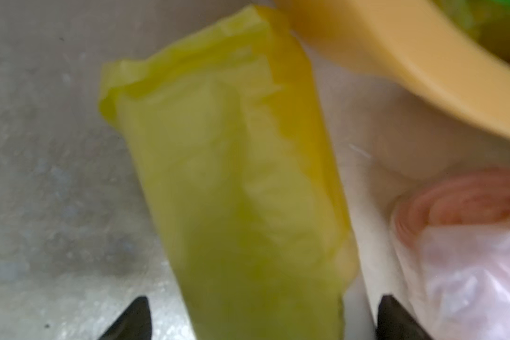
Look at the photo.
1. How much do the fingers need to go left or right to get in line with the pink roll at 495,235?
Right 6.0 centimetres.
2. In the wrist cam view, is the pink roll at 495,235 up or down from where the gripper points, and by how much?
Up 2.7 centimetres.
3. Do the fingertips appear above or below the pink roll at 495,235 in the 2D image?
Below.
